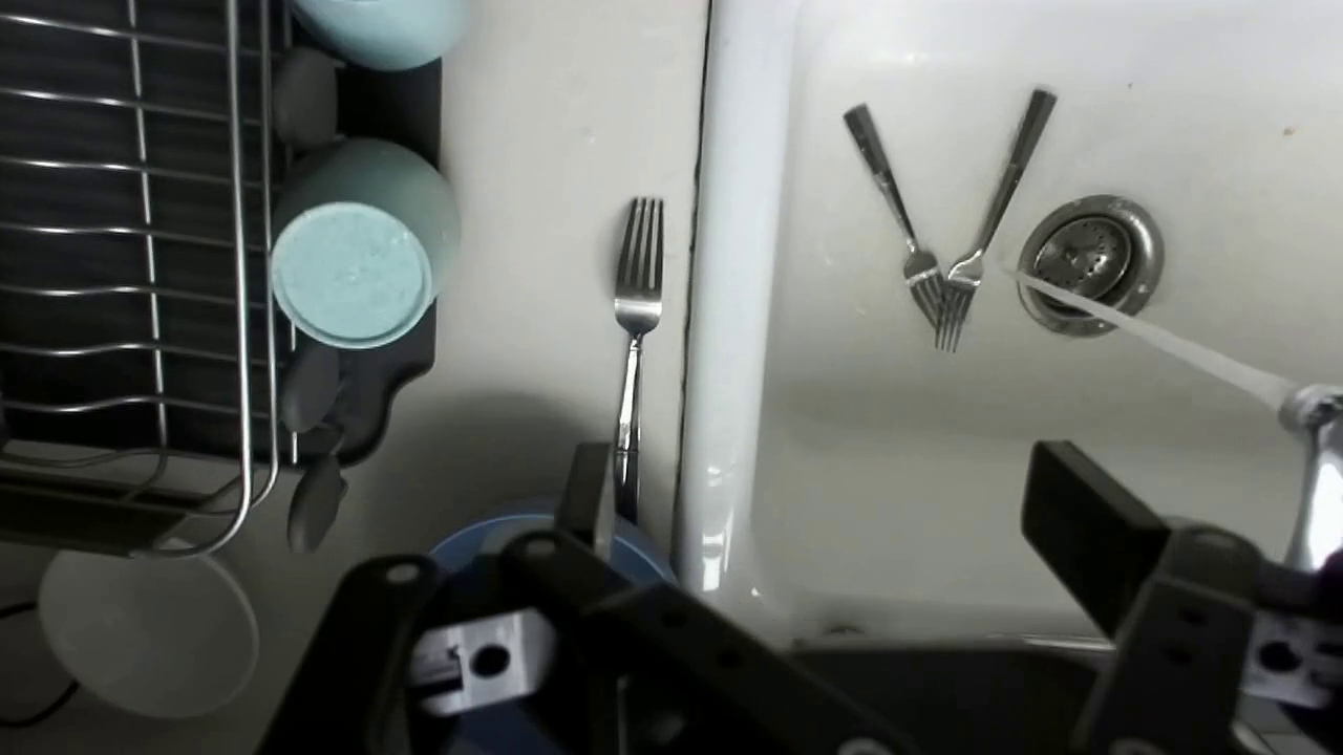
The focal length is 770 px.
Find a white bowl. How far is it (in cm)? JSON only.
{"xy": [147, 634], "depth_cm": 49.8}
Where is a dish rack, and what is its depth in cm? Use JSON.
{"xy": [147, 224], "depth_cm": 38.6}
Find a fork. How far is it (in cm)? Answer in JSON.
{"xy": [637, 279], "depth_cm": 42.4}
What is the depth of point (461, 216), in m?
0.425
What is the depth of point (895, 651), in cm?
9.5
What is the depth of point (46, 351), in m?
0.398
